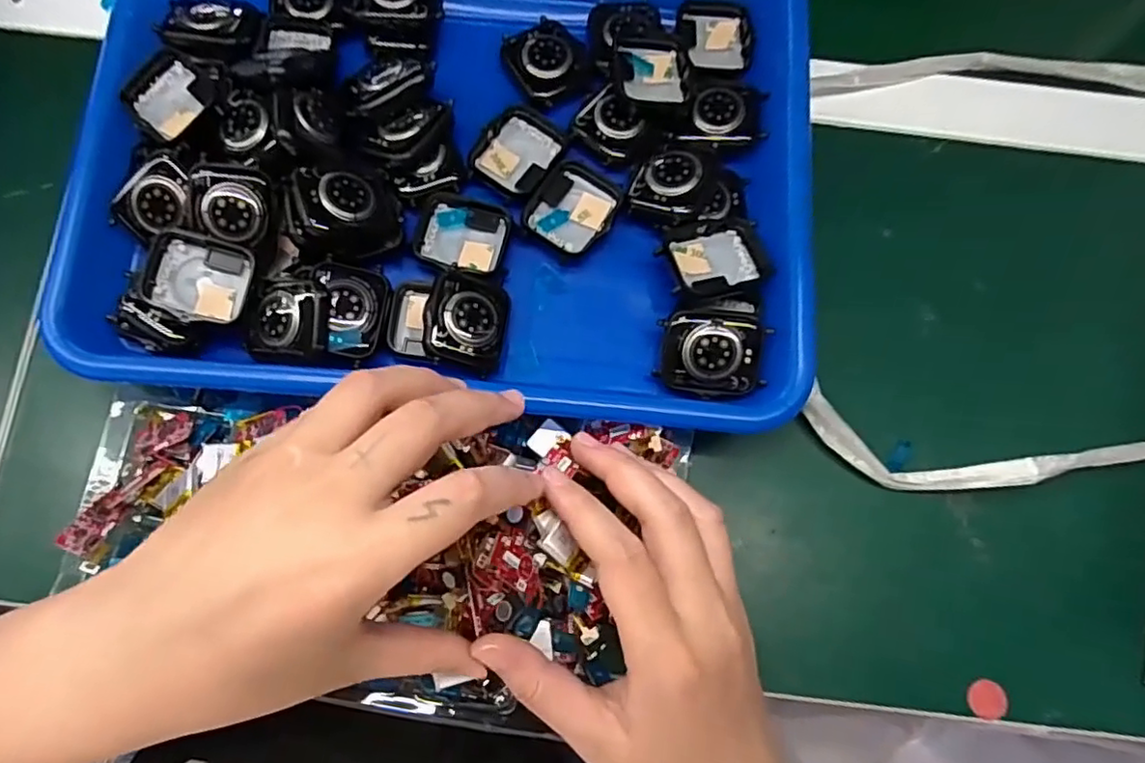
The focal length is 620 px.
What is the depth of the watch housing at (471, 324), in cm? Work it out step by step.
Edge pixels: (468, 276), (468, 372)
True size ≈ 4.2 cm
Size in the image = 372 − 276 = 96 px
Distance from the camera = focal length × true size ÷ size in the image = 620 × 4.2 ÷ 96 = 27.1 cm
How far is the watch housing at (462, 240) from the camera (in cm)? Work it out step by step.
Edge pixels: (419, 224), (506, 248)
True size ≈ 4.2 cm
Size in the image = √((506 − 419)² + (248 − 224)²) = 90 px
Distance from the camera = focal length × true size ÷ size in the image = 620 × 4.2 ÷ 90 = 28.9 cm
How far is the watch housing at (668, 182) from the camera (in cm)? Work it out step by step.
Edge pixels: (630, 183), (717, 182)
True size ≈ 4.0 cm
Size in the image = √((717 − 630)² + (183 − 182)²) = 87 px
Distance from the camera = focal length × true size ÷ size in the image = 620 × 4.0 ÷ 87 = 28.5 cm
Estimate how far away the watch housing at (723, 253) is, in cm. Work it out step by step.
Edge pixels: (667, 257), (766, 258)
True size ≈ 4.5 cm
Size in the image = √((766 − 667)² + (258 − 257)²) = 99 px
Distance from the camera = focal length × true size ÷ size in the image = 620 × 4.5 ÷ 99 = 28.2 cm
